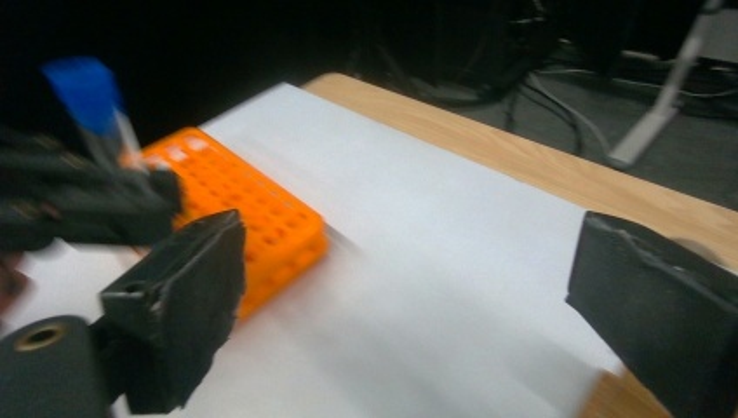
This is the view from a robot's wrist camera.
In this image, the depth of the table @ (416, 288) is roughly 30.9 centimeters.
Along the camera's viewing axis, the spot at pixel (674, 175) is 122.6 centimeters out.
The straight-line distance between the spot at pixel (375, 70) and the table @ (416, 288) is 143.7 centimeters.
Between the orange rack @ (253, 216) and the spot at pixel (256, 40), the one that comes first in depth is the orange rack @ (253, 216).
From where the picture was taken, the spot at pixel (375, 70) is about 159.3 centimeters away.
